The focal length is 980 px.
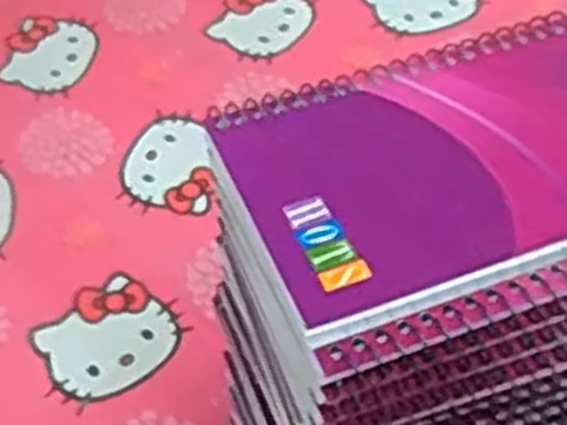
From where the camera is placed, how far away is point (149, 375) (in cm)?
56.4

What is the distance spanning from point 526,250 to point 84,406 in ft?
1.138

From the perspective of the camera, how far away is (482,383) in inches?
11.30

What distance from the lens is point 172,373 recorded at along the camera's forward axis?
22.15 inches

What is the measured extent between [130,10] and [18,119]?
136 millimetres

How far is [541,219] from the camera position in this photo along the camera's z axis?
0.896 ft

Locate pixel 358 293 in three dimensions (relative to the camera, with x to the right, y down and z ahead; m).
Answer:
(0.019, 0.021, 0.258)

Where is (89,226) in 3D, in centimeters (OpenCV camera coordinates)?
(-12.7, 0.9, 63.5)

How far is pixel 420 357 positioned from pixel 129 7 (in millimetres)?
564

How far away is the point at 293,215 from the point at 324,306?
0.100 ft

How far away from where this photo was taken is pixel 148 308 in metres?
0.593

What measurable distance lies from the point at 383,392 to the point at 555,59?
0.120 m

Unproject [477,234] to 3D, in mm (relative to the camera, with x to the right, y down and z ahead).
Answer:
(52, 6, 271)

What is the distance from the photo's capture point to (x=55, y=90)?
715 mm

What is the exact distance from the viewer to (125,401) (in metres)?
0.552

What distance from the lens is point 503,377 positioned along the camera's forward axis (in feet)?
0.947

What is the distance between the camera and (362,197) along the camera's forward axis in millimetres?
280

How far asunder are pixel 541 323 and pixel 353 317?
0.057m
